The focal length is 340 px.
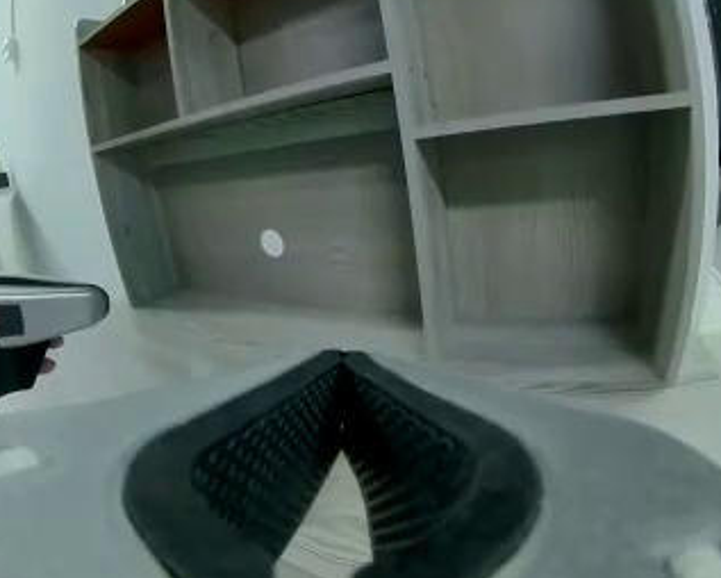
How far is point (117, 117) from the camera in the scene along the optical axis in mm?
541

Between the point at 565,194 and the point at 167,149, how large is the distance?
68.2 centimetres

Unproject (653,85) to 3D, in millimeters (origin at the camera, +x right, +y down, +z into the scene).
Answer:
(295, -177, 238)

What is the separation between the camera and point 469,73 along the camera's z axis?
1.125ft

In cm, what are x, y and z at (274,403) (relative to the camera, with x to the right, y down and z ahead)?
(-2.1, 2.9, 8.7)

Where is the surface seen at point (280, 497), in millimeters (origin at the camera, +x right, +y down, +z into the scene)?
(-21, 59, 94)

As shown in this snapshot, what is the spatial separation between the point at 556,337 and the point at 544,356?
40mm

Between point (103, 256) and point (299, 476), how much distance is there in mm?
1135

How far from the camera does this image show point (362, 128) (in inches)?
16.45

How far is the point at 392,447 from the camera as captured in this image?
96 millimetres

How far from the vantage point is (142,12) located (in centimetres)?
36.9

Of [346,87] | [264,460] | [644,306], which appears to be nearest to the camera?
[264,460]

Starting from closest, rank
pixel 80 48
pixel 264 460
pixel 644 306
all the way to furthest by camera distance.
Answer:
1. pixel 264 460
2. pixel 644 306
3. pixel 80 48

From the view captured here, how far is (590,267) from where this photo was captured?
396 mm

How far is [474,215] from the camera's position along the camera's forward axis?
42.5 centimetres

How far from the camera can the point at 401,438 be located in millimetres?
91

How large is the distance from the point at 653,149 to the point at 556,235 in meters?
0.153

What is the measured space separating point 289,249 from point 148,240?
34.4cm

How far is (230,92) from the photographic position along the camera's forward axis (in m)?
0.448

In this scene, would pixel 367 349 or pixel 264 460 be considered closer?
pixel 264 460

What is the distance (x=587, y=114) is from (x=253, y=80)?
1.537 ft

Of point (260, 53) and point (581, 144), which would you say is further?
point (260, 53)

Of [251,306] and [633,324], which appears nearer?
[633,324]
